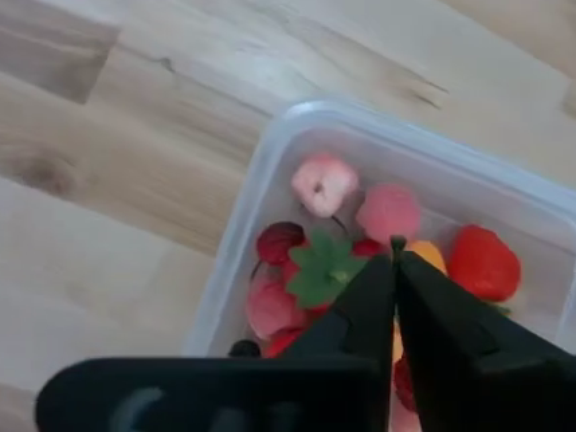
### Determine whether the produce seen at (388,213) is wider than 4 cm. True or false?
false

